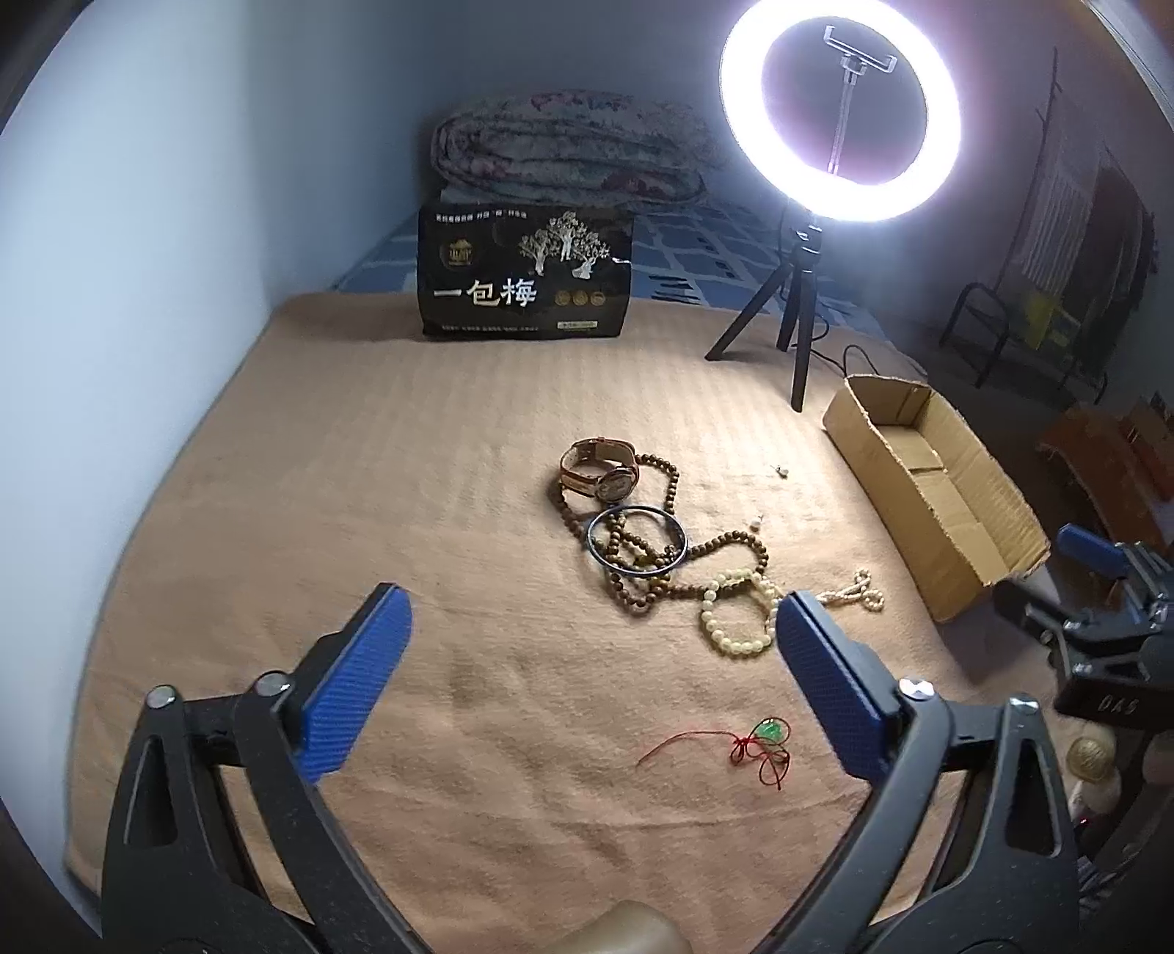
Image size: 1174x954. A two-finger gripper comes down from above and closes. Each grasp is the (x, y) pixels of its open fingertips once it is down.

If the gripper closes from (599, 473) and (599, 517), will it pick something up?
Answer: Yes

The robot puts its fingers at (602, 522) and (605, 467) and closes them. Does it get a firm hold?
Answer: Yes

